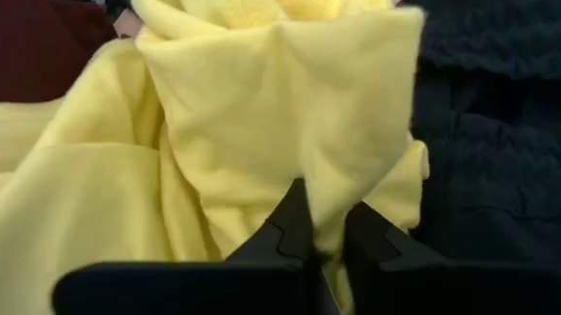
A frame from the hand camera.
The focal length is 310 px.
Right now, the neon yellow garment at (x=267, y=123) is 1.4 in from the gripper tips.
